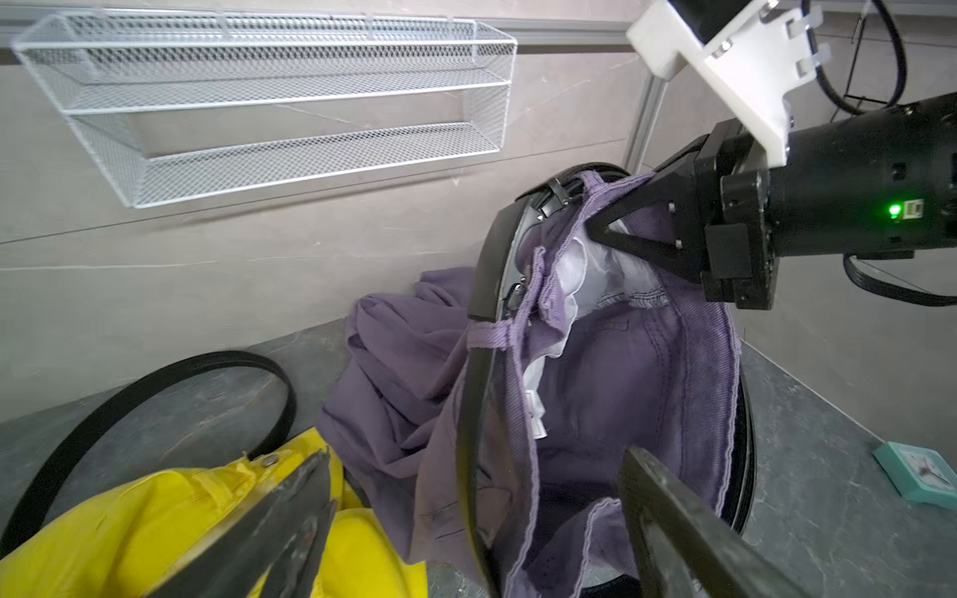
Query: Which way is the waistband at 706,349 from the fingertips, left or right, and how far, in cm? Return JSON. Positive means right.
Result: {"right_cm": 14.4}
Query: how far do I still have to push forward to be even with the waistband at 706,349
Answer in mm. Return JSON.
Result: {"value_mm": 109}
